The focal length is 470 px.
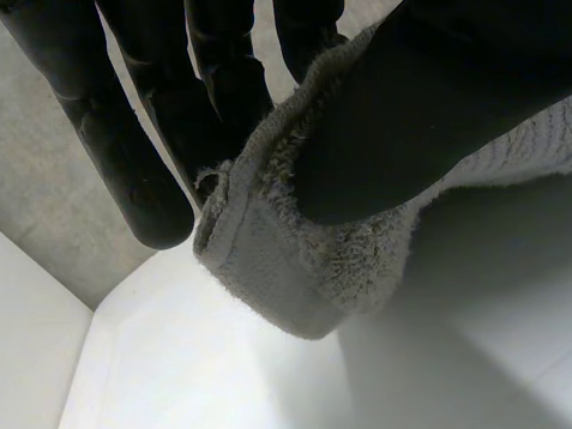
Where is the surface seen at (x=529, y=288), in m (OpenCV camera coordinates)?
(0.109, 0.033, 0.209)

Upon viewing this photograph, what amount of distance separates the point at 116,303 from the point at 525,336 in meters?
0.54

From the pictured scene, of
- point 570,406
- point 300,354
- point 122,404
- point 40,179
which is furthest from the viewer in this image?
point 40,179

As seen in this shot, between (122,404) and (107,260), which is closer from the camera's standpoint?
(122,404)

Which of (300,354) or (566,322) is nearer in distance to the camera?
(566,322)

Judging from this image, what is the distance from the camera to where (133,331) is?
50.9 centimetres

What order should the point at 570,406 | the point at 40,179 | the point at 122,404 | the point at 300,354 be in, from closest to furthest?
the point at 570,406, the point at 300,354, the point at 122,404, the point at 40,179

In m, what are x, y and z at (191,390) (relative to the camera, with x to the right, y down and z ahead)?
(-0.071, 0.132, 0.346)

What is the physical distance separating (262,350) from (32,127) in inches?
18.34

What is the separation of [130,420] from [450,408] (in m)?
0.28

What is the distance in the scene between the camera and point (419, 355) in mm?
222

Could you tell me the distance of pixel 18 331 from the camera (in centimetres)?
50.1

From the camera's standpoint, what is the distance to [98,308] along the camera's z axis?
2.147 feet

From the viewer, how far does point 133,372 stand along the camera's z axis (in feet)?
1.42

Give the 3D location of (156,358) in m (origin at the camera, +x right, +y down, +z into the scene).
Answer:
(-0.119, 0.133, 0.424)

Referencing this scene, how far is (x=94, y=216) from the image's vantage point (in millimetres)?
655

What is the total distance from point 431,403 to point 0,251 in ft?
1.90

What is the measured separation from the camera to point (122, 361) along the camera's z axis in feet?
1.53

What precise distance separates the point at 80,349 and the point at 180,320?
0.650 ft

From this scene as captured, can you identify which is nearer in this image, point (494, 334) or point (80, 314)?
point (494, 334)

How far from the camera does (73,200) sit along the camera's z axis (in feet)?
2.11

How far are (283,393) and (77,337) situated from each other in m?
0.41

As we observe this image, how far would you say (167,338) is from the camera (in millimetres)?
443
